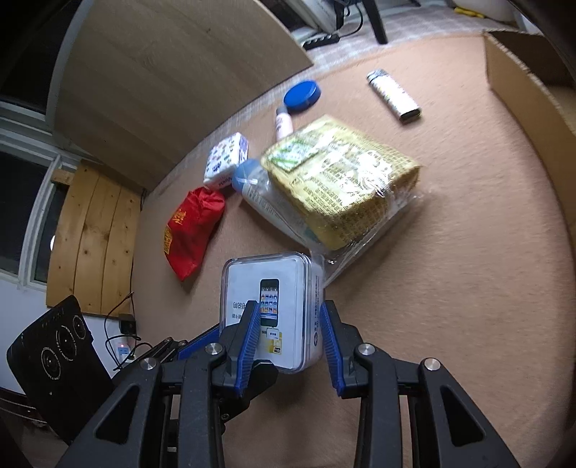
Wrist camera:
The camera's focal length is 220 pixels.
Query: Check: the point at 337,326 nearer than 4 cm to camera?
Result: No
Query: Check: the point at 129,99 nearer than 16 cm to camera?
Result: No
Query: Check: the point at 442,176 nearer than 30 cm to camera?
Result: Yes
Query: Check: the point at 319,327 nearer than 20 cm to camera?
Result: Yes
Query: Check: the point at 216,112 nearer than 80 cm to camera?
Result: Yes
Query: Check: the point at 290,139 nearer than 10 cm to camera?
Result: No
